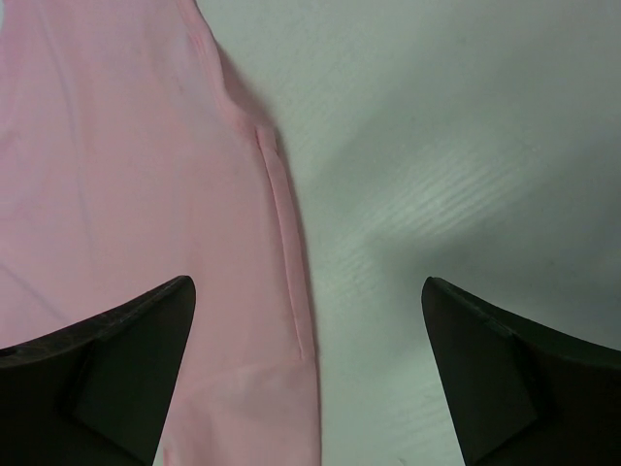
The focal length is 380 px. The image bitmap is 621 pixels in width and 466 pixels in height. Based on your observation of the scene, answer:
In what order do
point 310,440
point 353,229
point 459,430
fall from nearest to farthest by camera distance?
point 459,430, point 353,229, point 310,440

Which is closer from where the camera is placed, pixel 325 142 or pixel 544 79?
pixel 544 79

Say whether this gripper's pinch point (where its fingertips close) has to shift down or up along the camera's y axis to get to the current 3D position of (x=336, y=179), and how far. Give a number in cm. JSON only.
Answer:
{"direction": "up", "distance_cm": 4.8}

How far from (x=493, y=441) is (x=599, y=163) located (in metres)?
0.119

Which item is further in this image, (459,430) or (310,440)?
(310,440)

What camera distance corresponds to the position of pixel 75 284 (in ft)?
1.228

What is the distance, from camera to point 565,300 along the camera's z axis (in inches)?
6.19

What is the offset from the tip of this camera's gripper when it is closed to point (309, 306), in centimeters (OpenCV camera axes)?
(0.3, 2.6, 7.8)

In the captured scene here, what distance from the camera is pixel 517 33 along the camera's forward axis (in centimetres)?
16.0

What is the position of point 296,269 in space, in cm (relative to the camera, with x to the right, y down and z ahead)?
(-0.7, 2.3, 23.1)

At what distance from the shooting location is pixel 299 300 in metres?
0.231

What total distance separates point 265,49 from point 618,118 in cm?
18.3

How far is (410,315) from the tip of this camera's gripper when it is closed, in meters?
0.075

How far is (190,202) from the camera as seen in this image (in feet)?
0.908

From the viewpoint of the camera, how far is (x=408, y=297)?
19.4 cm

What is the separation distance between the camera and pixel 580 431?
0.201ft

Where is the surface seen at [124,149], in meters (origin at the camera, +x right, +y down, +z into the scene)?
(-0.153, -0.069, 0.315)

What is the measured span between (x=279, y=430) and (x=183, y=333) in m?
0.143

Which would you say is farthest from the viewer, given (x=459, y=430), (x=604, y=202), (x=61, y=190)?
(x=61, y=190)

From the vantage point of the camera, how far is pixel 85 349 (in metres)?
0.080

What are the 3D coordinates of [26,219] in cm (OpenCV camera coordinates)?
(-31.7, -1.3, 42.5)

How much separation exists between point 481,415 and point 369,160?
135 millimetres

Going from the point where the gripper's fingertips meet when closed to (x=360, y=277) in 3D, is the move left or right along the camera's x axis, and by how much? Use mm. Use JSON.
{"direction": "right", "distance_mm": 31}

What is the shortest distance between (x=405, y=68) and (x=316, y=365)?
17.1cm

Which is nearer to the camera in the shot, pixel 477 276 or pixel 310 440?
pixel 477 276

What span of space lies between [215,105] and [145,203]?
10.4 cm

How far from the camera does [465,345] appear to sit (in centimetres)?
10.6
